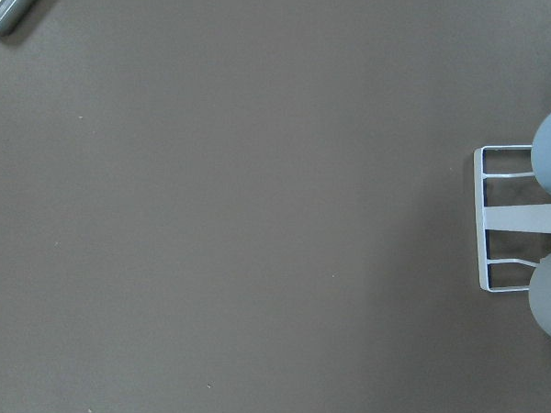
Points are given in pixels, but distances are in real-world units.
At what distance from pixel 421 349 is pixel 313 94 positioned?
0.833 ft

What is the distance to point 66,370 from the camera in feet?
1.264

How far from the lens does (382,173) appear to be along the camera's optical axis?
39.3 centimetres

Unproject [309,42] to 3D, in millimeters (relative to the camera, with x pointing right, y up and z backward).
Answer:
(32, 151, -397)

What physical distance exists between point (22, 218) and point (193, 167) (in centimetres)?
16.2

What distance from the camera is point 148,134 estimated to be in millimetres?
393

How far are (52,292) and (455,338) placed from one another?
1.213ft

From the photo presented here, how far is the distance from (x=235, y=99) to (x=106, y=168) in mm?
134

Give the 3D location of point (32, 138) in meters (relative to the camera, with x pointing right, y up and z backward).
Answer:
(-0.221, 0.062, -0.393)

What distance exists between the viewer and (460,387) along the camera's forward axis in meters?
0.386

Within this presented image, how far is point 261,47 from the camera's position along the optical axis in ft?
1.302

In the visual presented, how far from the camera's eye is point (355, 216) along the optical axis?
1.284ft

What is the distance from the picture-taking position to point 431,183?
15.46 inches

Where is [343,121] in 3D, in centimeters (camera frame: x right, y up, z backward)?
(6.3, 7.8, -39.5)

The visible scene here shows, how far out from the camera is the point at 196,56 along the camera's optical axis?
1.300ft

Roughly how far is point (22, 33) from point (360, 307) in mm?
400

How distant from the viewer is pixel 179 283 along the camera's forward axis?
389 mm

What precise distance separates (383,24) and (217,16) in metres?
0.154
